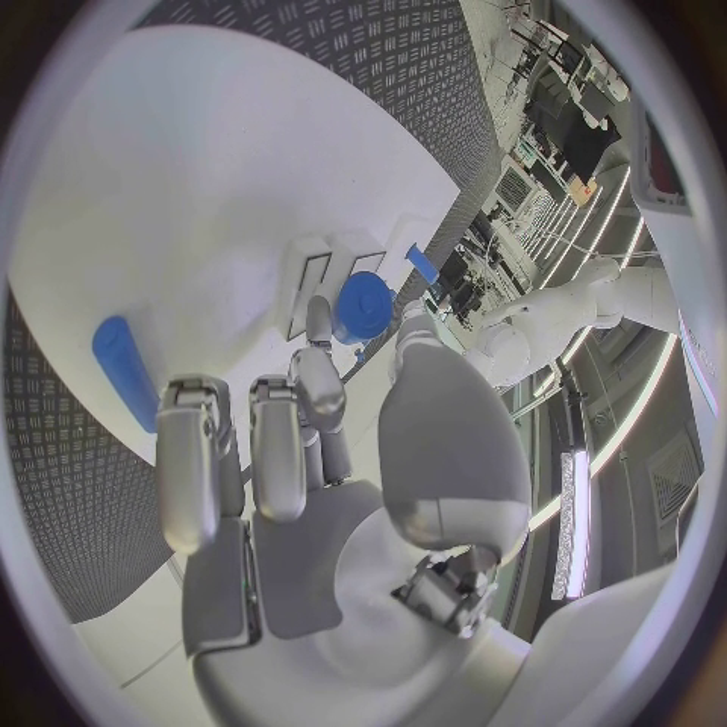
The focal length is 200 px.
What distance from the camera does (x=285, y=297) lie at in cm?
11.5

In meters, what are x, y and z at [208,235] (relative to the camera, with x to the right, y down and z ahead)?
(-0.055, -0.038, 0.058)

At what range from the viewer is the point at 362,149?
0.278 feet

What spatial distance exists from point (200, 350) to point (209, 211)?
0.195 feet

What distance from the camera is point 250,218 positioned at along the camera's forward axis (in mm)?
69

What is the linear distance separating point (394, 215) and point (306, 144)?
11.0 cm

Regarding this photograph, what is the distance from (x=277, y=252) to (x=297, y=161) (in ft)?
0.122

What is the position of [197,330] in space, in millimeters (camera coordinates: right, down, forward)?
(-76, -12, 80)

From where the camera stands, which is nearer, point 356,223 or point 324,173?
point 324,173

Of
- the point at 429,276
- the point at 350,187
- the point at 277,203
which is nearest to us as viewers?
the point at 277,203

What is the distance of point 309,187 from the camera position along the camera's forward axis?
8.0cm

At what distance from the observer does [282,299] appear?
0.381 feet

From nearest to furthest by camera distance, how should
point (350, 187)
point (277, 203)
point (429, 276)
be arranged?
point (277, 203)
point (350, 187)
point (429, 276)

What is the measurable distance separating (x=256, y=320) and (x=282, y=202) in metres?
0.058

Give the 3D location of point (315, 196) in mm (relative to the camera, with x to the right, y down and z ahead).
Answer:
(-20, -65, 87)

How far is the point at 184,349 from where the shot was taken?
78mm

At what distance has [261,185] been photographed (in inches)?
2.47

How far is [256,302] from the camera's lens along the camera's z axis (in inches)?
4.05

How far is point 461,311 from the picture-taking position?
5.573ft

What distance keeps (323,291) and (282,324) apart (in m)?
0.032

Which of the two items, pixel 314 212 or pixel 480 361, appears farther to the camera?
pixel 480 361

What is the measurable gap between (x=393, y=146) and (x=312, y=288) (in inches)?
3.46

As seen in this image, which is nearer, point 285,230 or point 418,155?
point 285,230
